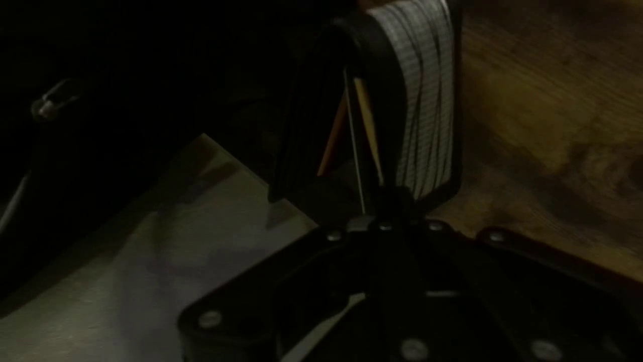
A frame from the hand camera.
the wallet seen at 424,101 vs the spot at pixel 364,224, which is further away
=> The wallet seen at 424,101
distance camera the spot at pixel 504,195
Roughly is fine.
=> 10 inches
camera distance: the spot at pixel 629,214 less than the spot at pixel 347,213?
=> Yes
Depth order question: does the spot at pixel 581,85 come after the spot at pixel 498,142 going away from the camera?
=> No
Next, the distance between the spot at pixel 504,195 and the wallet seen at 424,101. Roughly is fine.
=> 5 inches
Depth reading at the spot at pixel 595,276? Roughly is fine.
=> 4 inches
